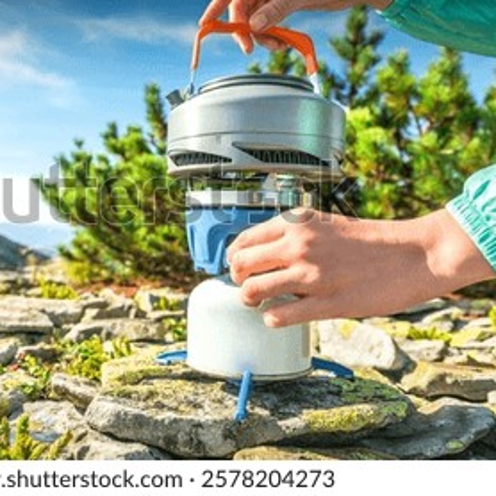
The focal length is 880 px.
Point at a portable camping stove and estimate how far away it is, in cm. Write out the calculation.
Pixel: (245, 190)
Edges: (238, 418), (270, 29)
Size in the image = √((270 - 238)² + (418 - 29)²) = 390 px
True size ≈ 34.0 cm
Distance = focal length × true size / size in the image = 880 × 34.0 / 390 = 76.7 cm
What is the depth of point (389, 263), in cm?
52.7
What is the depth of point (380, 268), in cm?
52.8
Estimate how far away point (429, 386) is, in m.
1.00
